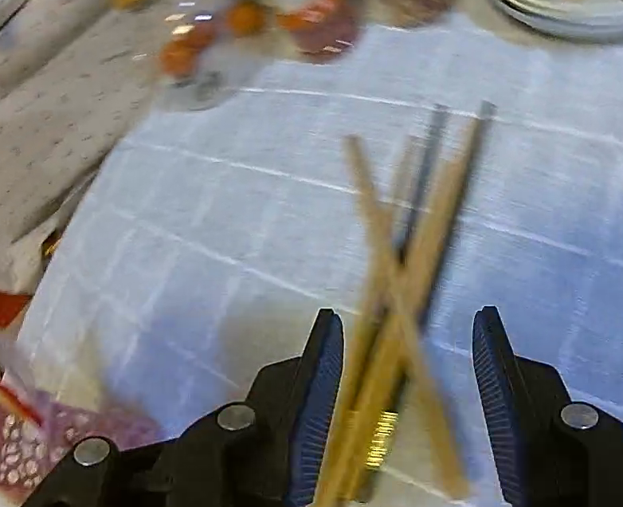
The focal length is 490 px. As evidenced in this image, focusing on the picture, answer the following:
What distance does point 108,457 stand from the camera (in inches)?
2.92

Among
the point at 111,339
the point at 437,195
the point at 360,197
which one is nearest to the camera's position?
the point at 437,195

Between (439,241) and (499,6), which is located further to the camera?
(499,6)

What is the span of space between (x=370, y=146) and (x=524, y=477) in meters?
0.275

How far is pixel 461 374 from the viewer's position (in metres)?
0.238

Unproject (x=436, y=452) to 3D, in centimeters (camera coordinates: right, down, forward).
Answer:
(5.9, 10.2, 22.9)

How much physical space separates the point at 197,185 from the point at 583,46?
0.309 m

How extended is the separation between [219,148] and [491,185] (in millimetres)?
226

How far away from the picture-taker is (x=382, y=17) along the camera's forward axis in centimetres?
36.7

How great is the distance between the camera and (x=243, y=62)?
431 mm

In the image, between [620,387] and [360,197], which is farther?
[360,197]

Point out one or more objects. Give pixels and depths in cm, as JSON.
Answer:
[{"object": "loose chopsticks", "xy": [410, 236], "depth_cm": 28.2}]

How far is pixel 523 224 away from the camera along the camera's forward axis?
249 millimetres

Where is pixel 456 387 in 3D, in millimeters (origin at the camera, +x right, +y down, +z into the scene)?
(71, 70, 238)

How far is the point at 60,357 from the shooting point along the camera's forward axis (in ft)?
1.327

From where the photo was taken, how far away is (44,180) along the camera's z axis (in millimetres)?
675

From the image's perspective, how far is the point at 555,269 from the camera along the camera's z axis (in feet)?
0.761
